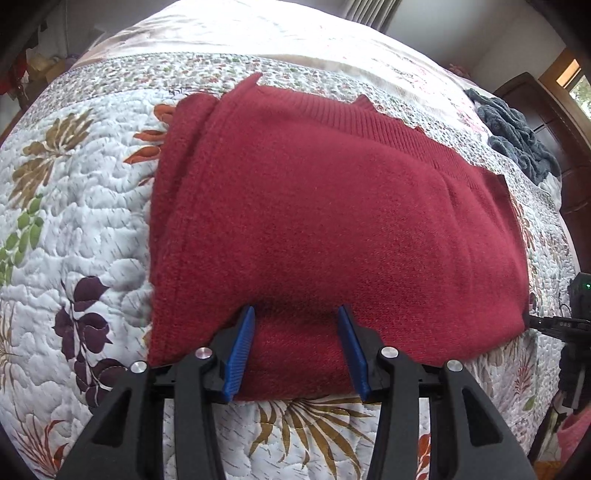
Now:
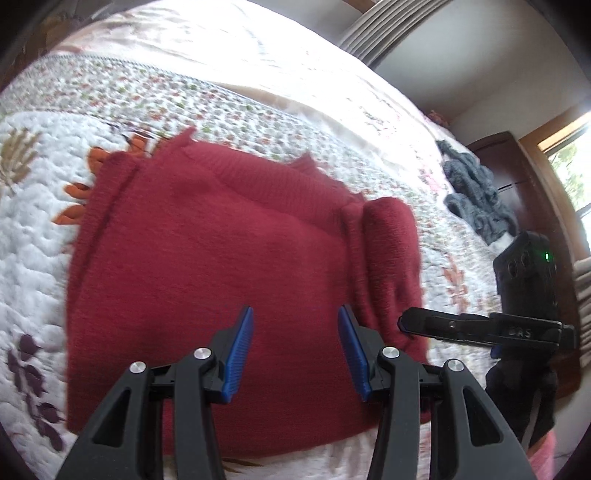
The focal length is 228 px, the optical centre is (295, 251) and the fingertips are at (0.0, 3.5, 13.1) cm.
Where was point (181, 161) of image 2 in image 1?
[258, 95]
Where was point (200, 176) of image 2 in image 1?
[280, 106]
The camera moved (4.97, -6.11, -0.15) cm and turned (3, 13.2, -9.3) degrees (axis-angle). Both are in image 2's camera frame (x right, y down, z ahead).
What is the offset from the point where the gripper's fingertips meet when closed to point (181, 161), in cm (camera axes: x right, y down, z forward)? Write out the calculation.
Match in image 1: (258, 95)
Lens distortion: too large to triangulate
Depth: about 17.2 cm
Right of the camera: about -10.2 cm
Down from the camera: about -8.0 cm
Offset = (right, down, depth) - fingertips = (-10.2, -8.0, 17.2) - (0.0, 3.5, 13.1) = (-10.2, -11.5, 4.1) cm
Would the fingertips close on that exact spot? no
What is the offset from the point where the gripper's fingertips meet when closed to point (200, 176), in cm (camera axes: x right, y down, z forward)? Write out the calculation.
Match in image 1: (280, 106)
Lens distortion: too large to triangulate
Depth: about 18.3 cm
Right of the camera: about -8.5 cm
Down from the camera: about -6.7 cm
Offset = (right, down, depth) - fingertips = (-8.5, -6.7, 18.3) - (0.0, 3.5, 13.1) = (-8.5, -10.2, 5.2) cm
Would the fingertips close on that exact spot? no
